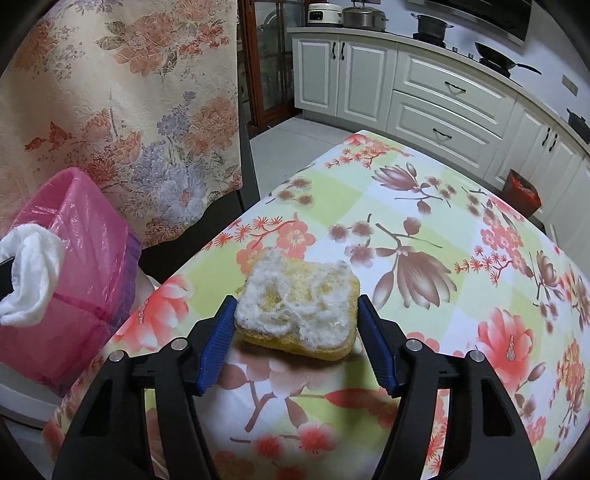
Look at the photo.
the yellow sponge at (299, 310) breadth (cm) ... 6.3
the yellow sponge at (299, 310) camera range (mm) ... 109
